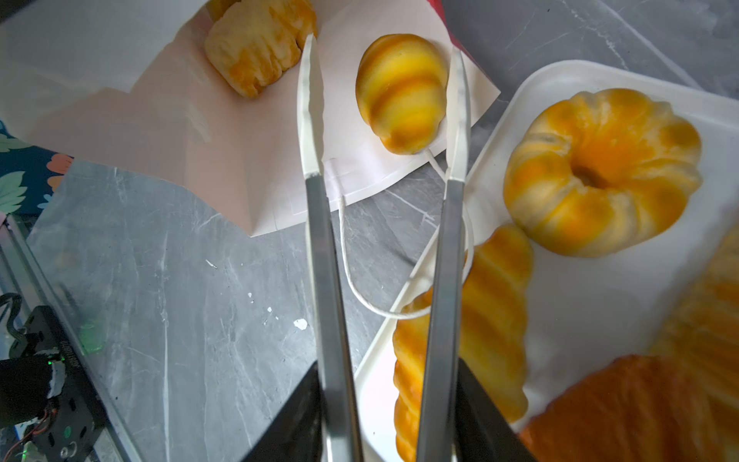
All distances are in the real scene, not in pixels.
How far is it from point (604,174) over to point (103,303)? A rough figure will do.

Around 508 mm.

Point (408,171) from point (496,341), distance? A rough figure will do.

Around 133 mm.

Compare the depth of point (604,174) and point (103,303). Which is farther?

Point (103,303).

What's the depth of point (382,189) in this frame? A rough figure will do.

Around 223 mm.

